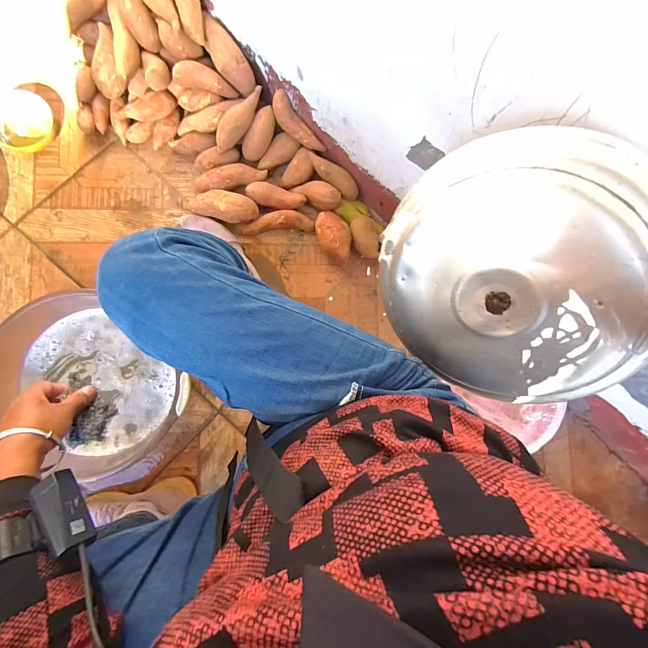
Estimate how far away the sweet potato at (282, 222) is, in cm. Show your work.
Endpoints: (243, 227), (314, 222)
Real size ~ 16.9 cm
Size in pixels = sqrt((314 - 243)**2 + (227 - 222)**2) = 71 px
Focal length ~ 340 px
Depth = focal length * real size / size in pixels = 340 * 16.9 / 71 = 80.9 cm
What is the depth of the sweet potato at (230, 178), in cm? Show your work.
Endpoints: (194, 185), (267, 170)
Real size ~ 17.1 cm
Size in pixels = sqrt((267 - 194)**2 + (185 - 170)**2) = 75 px
Depth = focal length * real size / size in pixels = 340 * 17.1 / 75 = 77.5 cm
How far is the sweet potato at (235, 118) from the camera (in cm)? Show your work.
Endpoints: (261, 89), (216, 144)
Real size ~ 15.2 cm
Size in pixels = sqrt((261 - 216)**2 + (144 - 89)**2) = 71 px
Depth = focal length * real size / size in pixels = 340 * 15.2 / 71 = 72.8 cm
